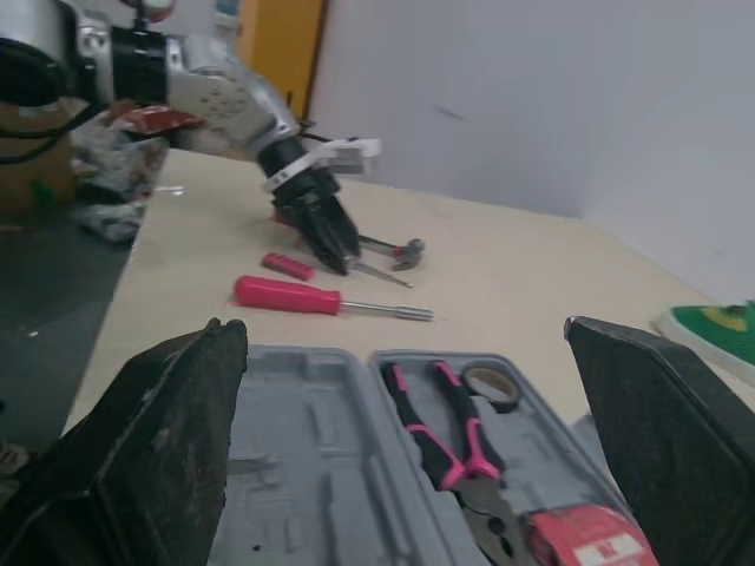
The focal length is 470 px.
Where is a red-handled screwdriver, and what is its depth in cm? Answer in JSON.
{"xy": [255, 291], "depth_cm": 36.5}
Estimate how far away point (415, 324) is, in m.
0.407
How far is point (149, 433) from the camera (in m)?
0.058
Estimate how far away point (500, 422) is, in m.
0.301
